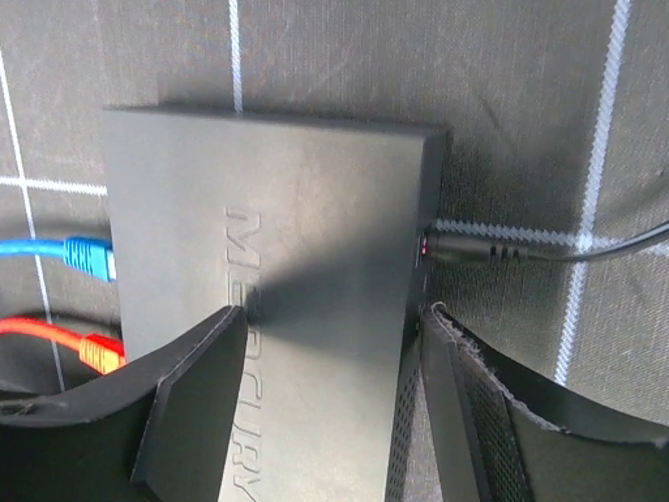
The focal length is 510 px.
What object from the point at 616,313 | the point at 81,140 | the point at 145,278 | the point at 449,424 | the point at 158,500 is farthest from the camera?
the point at 81,140

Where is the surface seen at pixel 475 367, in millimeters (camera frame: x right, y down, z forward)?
(27, 22, 98)

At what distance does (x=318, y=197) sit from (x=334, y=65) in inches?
1.67

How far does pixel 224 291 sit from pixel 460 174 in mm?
75

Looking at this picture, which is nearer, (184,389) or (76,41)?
(184,389)

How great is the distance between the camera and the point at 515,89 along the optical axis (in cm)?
12.8

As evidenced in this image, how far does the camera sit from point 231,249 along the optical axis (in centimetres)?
14.5

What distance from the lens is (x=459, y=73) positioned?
0.13 m

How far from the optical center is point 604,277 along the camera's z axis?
0.13 meters

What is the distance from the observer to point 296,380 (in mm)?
148

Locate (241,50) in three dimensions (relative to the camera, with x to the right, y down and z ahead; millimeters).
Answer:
(-28, -61, 155)

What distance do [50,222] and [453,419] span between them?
0.605 ft

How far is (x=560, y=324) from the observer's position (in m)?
0.14

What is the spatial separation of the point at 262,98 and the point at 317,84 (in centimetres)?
1.9

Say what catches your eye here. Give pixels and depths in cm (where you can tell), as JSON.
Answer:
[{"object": "switch", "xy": [273, 248], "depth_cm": 13.9}, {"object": "thin black power cord", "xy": [534, 252]}]

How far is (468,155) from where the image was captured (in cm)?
13.7

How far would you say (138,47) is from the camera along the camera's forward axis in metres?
0.17

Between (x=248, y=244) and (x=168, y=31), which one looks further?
(x=168, y=31)
